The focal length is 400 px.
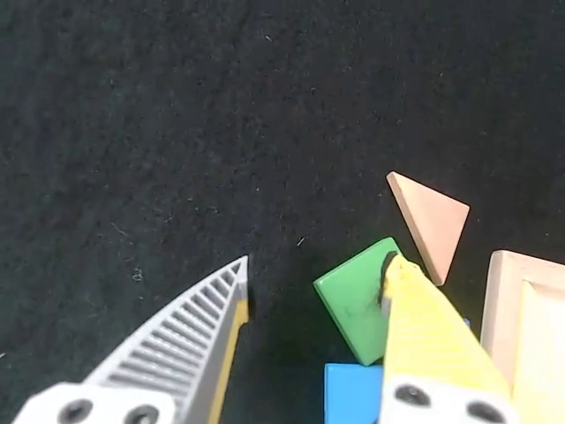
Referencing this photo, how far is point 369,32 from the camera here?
0.183m

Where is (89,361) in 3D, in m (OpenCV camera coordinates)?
(-0.066, 0.056, 0.146)

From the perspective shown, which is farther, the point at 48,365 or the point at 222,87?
the point at 222,87

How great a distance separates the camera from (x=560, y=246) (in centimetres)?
16.9

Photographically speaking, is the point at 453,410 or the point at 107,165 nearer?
the point at 453,410

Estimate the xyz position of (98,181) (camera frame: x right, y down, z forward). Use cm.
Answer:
(-6.9, -1.0, 16.0)

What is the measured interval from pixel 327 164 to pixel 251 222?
0.040 meters

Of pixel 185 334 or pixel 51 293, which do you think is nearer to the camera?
pixel 185 334

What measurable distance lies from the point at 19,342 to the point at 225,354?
9.1 cm

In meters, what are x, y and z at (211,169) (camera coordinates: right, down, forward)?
(-0.025, -0.016, 0.164)

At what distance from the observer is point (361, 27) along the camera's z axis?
7.20 inches

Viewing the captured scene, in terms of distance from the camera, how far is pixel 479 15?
0.189 m

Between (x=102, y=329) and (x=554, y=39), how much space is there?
0.777 ft

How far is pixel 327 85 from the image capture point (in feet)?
0.577

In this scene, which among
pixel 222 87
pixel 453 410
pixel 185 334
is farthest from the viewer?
pixel 222 87

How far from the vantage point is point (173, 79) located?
0.560 ft

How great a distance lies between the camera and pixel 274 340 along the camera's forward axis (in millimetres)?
152

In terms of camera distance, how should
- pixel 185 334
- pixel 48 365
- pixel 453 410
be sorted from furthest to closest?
pixel 48 365, pixel 185 334, pixel 453 410

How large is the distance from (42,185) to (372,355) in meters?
0.140

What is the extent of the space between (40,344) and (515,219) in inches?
7.60

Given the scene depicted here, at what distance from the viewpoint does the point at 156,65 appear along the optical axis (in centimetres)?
17.1

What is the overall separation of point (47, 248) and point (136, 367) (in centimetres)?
9.0

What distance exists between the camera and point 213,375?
3.60 inches
